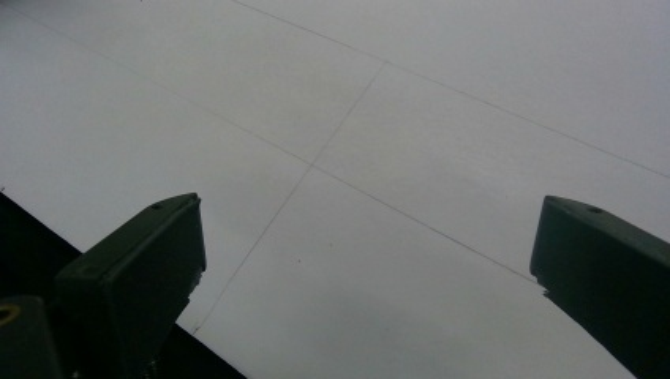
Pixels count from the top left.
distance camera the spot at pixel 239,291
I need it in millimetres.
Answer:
It's about 177 millimetres away.
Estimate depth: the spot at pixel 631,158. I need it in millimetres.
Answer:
Its depth is about 197 millimetres.
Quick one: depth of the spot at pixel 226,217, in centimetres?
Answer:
I'd estimate 19.3 centimetres.
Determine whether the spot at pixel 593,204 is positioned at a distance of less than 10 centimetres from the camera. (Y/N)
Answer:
N.
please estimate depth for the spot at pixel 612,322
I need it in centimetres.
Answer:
Depth: 7.1 centimetres.
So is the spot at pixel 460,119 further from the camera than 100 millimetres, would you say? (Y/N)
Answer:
Y.
